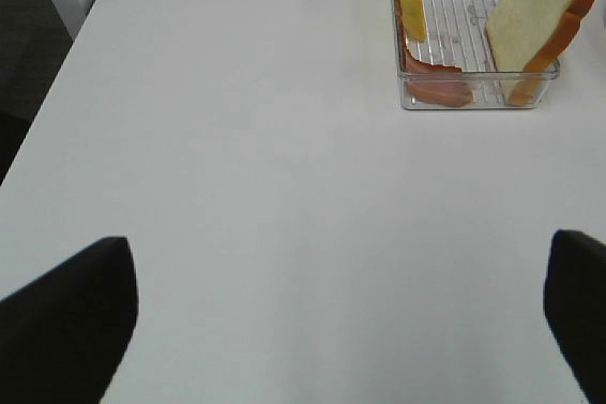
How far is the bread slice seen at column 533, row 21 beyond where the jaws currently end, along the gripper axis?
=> Measured along the approach axis, the fingertips are short of the bread slice seen at column 533, row 21 by 0.345 m.
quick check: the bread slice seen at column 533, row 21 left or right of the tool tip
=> The side of the gripper that the bread slice seen at column 533, row 21 is on is the right.
